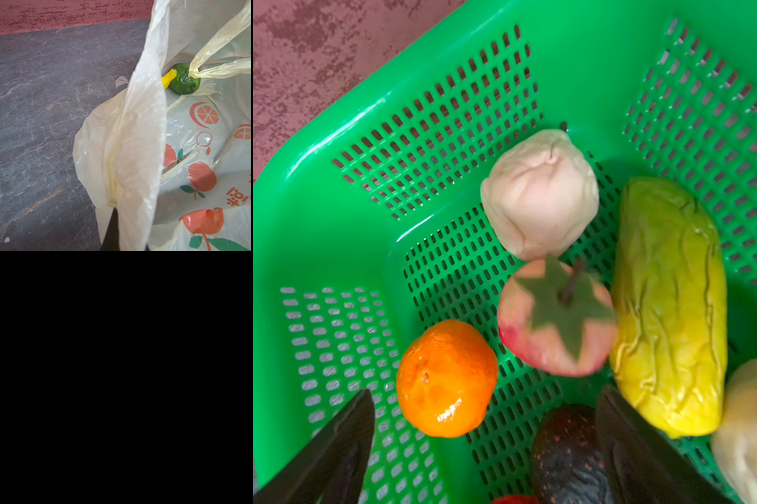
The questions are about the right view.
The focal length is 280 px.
To center the yellow-green mango at (669, 305) on the tool axis, the gripper moves 3.5 in to the right and 0.2 in up.
Relative to the gripper, the dark avocado at (562, 454) is on the right.
In the camera picture, the vertical way to aim at the dark avocado at (562, 454) is down.
Ignoring sideways offset, the small cream bumpy fruit at (540, 194) is ahead of the fingertips along the gripper's pointing direction by 3.1 in.
Compared with the fingertips, the small cream bumpy fruit at (540, 194) sits off to the side by 1.2 in to the right.
In gripper coordinates, the vertical delta from the gripper's pointing axis to the small cream bumpy fruit at (540, 194) is 1.7 in up.
To be level with the dark avocado at (562, 454), the gripper must still advance 0.4 in.
